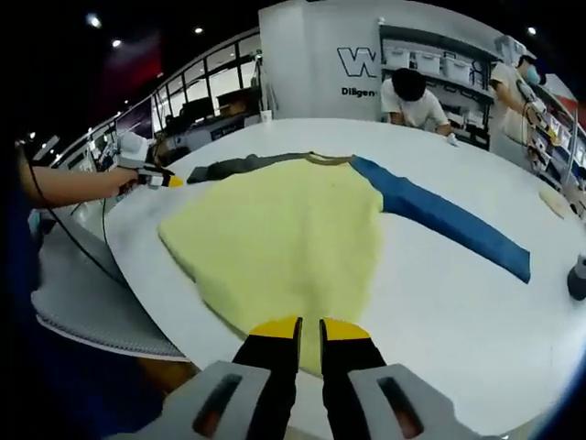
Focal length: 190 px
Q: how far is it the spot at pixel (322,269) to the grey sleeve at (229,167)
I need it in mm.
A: In the real scene, the spot at pixel (322,269) and the grey sleeve at (229,167) are separated by 399 mm, point to point.
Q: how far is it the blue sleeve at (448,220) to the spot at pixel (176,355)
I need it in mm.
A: In the real scene, the blue sleeve at (448,220) and the spot at pixel (176,355) are separated by 411 mm, point to point.
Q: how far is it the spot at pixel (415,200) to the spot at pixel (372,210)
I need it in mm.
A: In the real scene, the spot at pixel (415,200) and the spot at pixel (372,210) are separated by 87 mm, point to point.
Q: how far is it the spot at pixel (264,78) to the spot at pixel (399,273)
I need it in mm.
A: In the real scene, the spot at pixel (264,78) and the spot at pixel (399,273) are separated by 2938 mm, point to point.
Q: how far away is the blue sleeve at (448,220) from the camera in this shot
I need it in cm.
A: The blue sleeve at (448,220) lies at roughly 24.6 cm from the camera.
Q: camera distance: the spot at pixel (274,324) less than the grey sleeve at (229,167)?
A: yes
